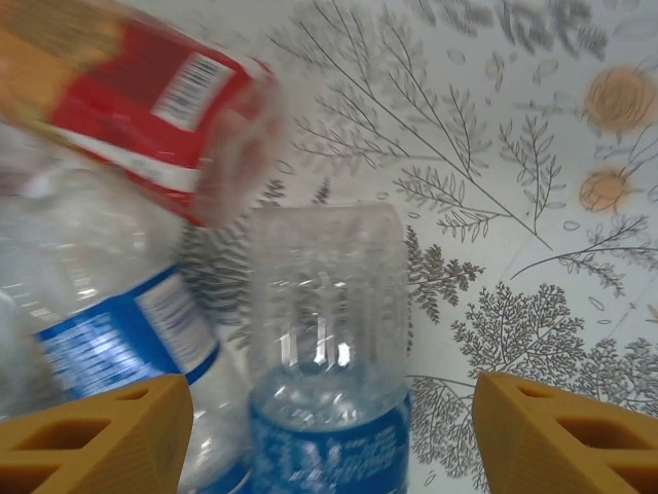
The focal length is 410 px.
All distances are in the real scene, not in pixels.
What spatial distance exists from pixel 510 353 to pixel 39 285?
0.199 metres

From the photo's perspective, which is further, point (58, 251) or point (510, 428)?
point (58, 251)

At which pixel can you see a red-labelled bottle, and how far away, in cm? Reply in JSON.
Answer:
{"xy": [154, 93], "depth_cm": 12.3}

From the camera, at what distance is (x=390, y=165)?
18.3 cm

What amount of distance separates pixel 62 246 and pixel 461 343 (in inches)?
6.76

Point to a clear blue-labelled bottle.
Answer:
[329,340]

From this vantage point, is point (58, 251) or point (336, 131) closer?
point (58, 251)

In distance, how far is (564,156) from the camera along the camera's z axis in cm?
17.9

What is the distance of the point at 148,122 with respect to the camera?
12.3cm

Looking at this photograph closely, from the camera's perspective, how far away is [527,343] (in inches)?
7.53

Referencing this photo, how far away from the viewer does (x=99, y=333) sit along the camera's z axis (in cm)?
14.0

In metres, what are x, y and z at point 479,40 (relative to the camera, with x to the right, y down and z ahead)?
(0.065, -0.089, 0.175)

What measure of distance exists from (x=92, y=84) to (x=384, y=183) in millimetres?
117

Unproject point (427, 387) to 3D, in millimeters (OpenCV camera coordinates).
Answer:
(47, 69, 196)

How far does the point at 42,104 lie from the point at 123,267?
58 mm

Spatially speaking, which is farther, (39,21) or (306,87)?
(306,87)

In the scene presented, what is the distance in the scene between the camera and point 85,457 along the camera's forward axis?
59 millimetres

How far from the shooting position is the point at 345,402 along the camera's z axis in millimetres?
138

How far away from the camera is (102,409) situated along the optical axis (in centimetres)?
7.3
